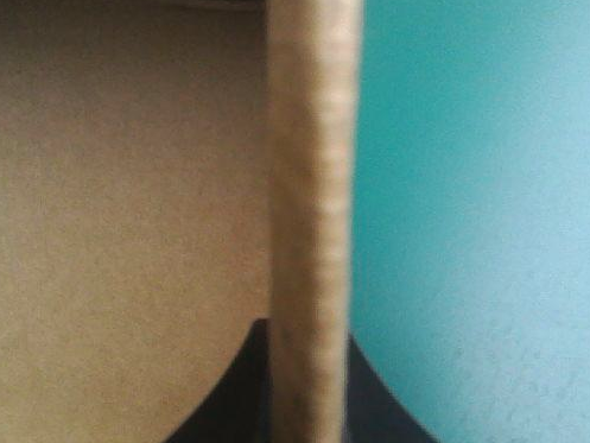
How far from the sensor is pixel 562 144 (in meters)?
0.33

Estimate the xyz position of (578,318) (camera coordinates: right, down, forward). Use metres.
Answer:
(0.138, 0.047, 0.289)

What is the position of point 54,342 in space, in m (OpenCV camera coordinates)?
(-0.070, 0.035, 0.171)

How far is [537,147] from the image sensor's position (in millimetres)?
331

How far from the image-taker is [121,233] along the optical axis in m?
0.16

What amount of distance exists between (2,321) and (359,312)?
19.0 cm

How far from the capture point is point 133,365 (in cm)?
17.0

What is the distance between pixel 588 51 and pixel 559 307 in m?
0.16

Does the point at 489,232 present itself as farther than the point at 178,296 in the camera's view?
Yes

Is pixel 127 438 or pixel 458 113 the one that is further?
pixel 458 113

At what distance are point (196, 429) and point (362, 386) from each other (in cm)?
2.7

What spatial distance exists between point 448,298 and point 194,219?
18.9 cm

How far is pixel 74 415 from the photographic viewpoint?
0.17 meters

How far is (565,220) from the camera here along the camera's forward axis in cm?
31.0

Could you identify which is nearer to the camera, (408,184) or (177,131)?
(177,131)

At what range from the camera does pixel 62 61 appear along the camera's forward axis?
156 mm

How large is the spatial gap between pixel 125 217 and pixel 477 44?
0.937ft

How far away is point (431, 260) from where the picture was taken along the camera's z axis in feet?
1.05

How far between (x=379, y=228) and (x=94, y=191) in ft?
0.67

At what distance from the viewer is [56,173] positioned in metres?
0.16

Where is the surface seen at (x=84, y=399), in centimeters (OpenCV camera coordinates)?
(-6.1, 5.2, 17.4)
